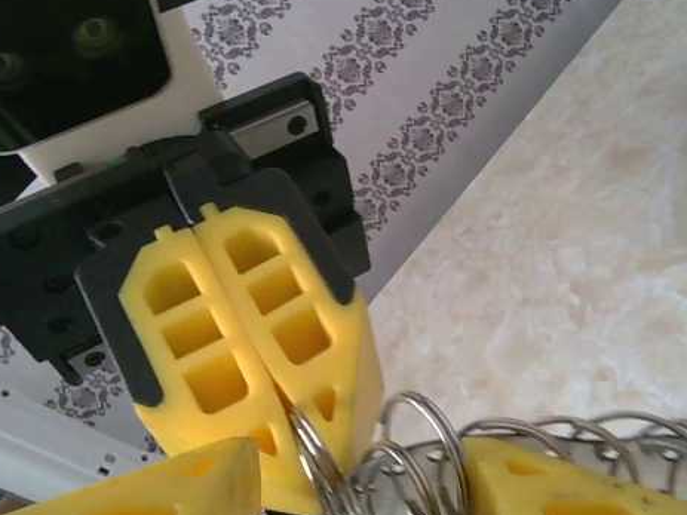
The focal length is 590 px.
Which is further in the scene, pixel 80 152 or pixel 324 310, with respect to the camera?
pixel 80 152

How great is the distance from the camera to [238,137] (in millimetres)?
162

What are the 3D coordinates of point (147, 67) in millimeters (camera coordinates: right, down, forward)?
(-41, -40, 122)

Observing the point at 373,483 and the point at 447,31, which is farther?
the point at 447,31

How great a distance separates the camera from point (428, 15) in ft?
2.364

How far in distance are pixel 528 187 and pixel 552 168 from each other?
0.032 meters

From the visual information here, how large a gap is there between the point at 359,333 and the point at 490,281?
478 mm

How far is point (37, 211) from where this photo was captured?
0.448 feet

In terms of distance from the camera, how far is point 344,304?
0.124 meters

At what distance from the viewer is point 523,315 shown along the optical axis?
51.1 centimetres

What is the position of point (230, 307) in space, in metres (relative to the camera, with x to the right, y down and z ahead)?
(-0.024, 0.011, 0.123)

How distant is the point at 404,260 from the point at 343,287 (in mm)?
685

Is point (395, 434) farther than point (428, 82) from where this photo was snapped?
No

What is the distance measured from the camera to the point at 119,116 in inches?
6.00

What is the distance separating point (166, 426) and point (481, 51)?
735 millimetres

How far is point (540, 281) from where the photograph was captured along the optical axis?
0.519 meters

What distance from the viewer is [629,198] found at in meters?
0.491

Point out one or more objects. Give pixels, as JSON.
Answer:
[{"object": "keyring", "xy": [668, 454]}]
